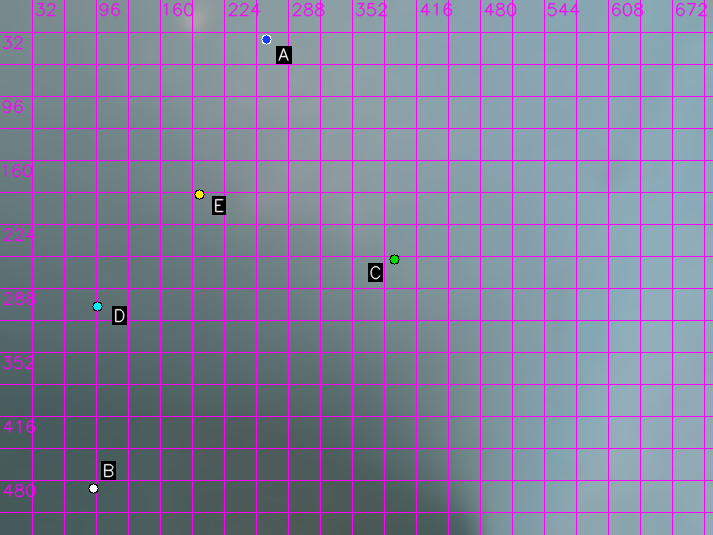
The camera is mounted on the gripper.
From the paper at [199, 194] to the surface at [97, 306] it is 0.011 meters.
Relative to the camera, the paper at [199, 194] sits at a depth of 0.069 meters.
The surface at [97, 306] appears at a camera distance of 0.066 meters.
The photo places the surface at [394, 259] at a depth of 0.079 meters.
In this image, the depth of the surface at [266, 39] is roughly 0.069 meters.
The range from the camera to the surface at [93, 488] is 0.068 meters.
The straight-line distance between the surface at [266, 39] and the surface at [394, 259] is 0.022 meters.
